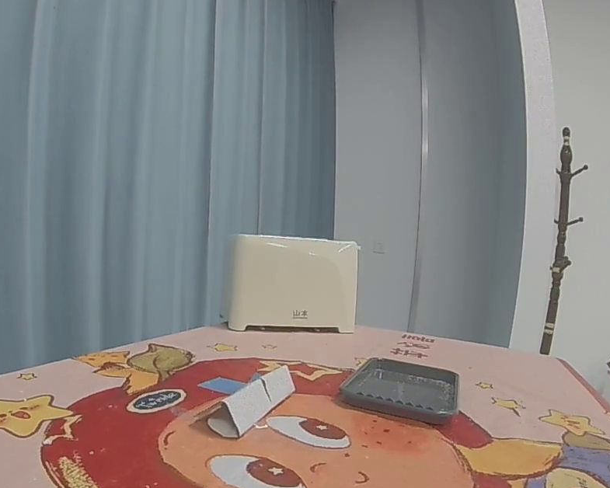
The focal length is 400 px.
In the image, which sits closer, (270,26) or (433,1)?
(270,26)

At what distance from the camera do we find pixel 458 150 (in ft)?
8.964

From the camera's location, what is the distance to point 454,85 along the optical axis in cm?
277.1

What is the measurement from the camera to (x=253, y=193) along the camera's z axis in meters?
1.913

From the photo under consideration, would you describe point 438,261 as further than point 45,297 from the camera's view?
Yes

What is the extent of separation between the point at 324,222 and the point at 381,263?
484 mm

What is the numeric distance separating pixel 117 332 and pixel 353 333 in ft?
2.604

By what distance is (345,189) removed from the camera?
9.810ft

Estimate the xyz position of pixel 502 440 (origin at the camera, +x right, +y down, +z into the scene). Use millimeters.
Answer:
(172, 150, 307)

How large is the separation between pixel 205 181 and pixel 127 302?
585mm

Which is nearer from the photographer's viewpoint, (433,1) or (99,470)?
(99,470)

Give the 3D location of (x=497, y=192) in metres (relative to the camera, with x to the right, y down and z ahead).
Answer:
(1.224, -0.354, 2.608)

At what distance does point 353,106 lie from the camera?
3008mm

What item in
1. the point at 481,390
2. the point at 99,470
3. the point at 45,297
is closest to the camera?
the point at 99,470

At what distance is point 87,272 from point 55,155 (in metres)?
0.328

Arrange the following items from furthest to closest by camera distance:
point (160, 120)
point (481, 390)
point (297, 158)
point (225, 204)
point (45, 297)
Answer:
point (297, 158), point (225, 204), point (160, 120), point (45, 297), point (481, 390)

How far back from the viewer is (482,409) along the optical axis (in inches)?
14.92

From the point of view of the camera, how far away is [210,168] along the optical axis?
156.1 cm

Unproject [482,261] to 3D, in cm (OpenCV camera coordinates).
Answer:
(113.1, 7.8, 261.1)

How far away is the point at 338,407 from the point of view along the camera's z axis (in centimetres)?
34.4

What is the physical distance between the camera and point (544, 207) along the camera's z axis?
1576mm

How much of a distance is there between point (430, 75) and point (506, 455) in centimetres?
296.6

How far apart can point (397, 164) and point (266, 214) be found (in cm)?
123.9
